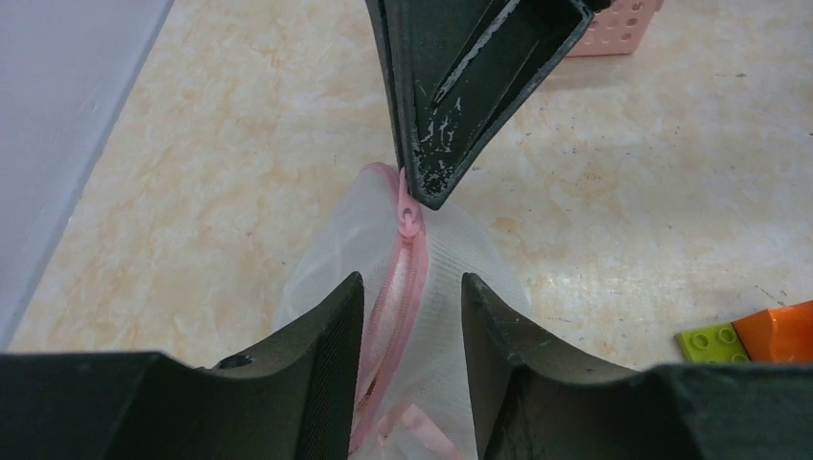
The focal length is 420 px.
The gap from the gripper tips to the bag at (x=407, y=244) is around 15 millimetres.
